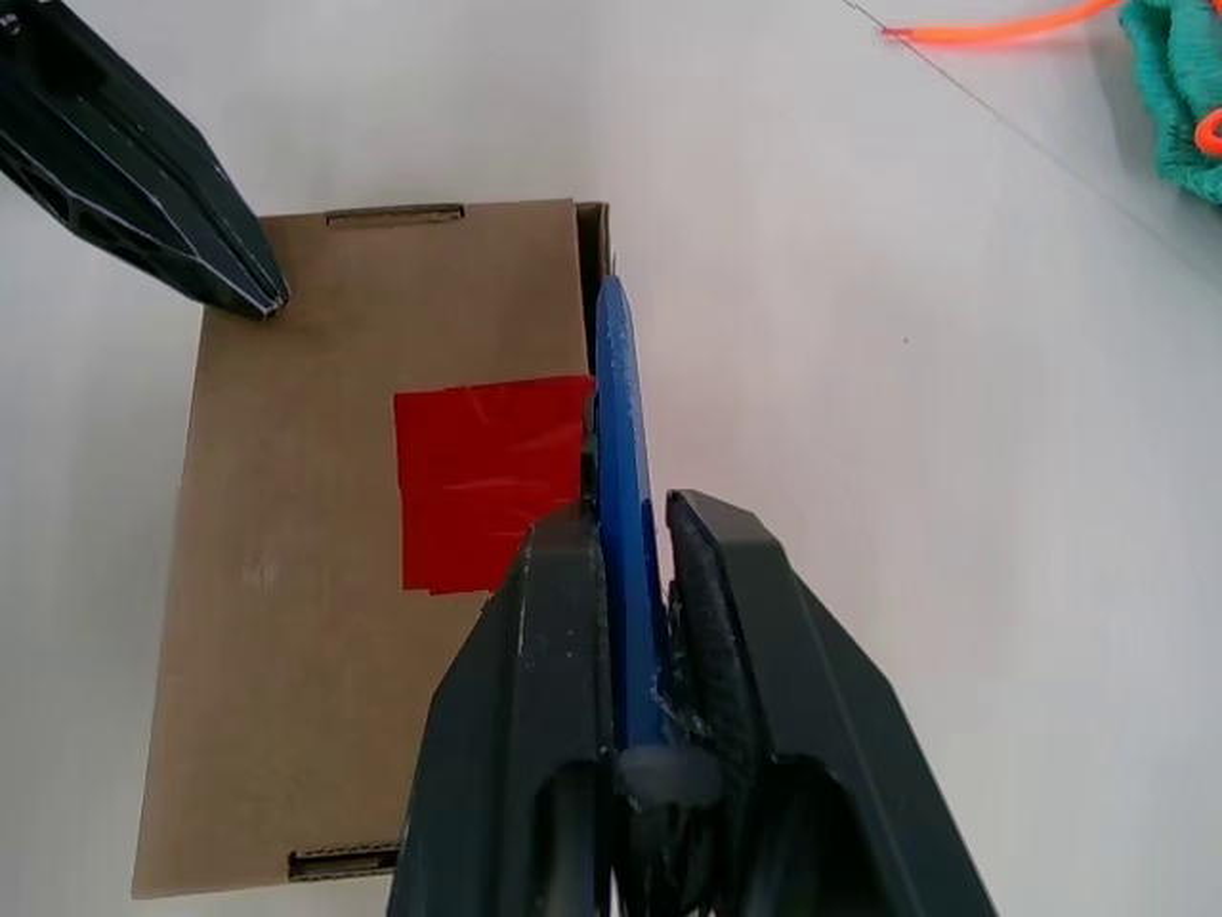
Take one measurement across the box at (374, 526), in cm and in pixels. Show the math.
Actual size ~ 13.1 cm
Opposite edges: (329, 877), (416, 208)
Size in pixels = sqrt((416 - 329)**2 + (877 - 208)**2) = 675 px
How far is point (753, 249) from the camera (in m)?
0.243
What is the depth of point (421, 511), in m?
0.140
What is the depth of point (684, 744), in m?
0.065
